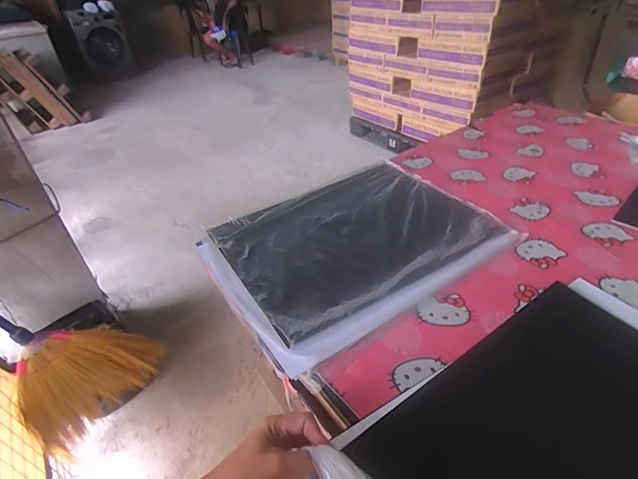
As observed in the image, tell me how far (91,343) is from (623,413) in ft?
4.648

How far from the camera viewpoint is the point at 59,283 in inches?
56.13

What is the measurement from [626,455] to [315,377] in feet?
1.293

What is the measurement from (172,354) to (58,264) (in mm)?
620

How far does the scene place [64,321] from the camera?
1.472m

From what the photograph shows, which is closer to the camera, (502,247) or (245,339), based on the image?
(502,247)

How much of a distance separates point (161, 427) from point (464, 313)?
4.384 ft

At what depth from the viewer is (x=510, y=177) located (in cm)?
98.3

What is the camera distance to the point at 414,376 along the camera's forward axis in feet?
1.777

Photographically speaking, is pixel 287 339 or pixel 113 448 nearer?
pixel 287 339

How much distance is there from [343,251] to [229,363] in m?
1.142

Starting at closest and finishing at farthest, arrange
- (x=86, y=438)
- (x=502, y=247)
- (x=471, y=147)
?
(x=502, y=247)
(x=471, y=147)
(x=86, y=438)

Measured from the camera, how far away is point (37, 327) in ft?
4.678

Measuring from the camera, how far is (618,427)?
482 mm

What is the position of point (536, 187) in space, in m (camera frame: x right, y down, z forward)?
(0.532, -0.127, 0.939)

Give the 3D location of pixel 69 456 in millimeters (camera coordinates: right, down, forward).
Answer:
(-893, 778, 1374)

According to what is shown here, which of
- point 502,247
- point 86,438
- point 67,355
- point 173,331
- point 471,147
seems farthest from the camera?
point 173,331

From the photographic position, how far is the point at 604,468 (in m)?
0.477

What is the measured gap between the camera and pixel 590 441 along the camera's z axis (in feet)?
1.617

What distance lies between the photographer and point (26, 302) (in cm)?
138.7

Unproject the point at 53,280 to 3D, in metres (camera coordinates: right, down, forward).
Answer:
(-0.977, 0.150, 1.409)

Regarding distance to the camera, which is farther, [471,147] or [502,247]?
[471,147]

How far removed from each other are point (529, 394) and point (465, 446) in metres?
0.115
